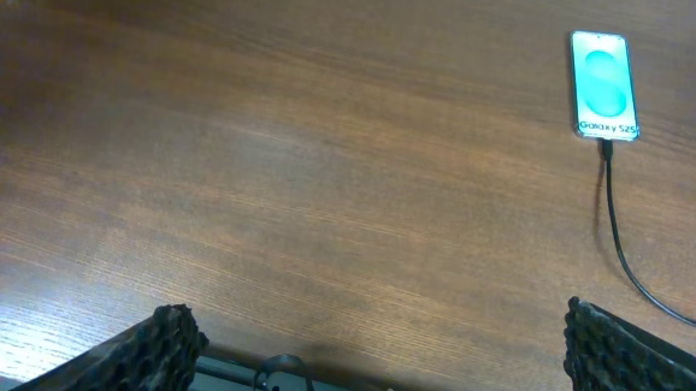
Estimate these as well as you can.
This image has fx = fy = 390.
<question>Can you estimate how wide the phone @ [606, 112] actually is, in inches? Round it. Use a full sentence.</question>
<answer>The real width of the phone @ [606, 112] is roughly 3 in.</answer>
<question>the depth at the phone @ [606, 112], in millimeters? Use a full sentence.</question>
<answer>The distance between the lens and the phone @ [606, 112] is 454 mm.</answer>
